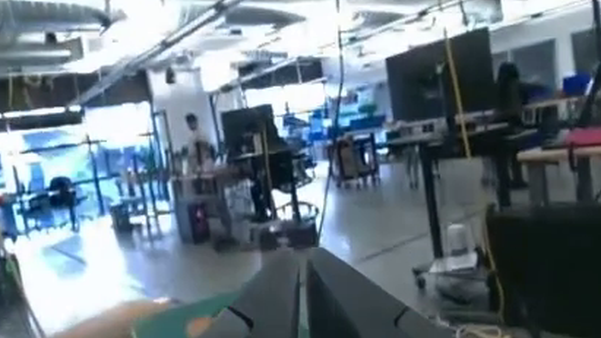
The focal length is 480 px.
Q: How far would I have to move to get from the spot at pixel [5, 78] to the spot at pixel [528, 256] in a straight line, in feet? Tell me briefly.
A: Roughly 18.4 feet.
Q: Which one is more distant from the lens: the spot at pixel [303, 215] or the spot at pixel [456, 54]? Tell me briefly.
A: I'd go with the spot at pixel [303, 215].
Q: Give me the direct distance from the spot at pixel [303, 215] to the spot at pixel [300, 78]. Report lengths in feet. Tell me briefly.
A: Around 5.8 feet.
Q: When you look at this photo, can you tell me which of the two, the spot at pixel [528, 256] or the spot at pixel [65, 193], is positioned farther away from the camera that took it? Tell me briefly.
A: It's the spot at pixel [65, 193].
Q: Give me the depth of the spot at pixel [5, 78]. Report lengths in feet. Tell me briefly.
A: It's 17.3 feet away.
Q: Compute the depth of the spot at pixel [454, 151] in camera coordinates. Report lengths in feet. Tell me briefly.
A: Depth: 9.7 feet.
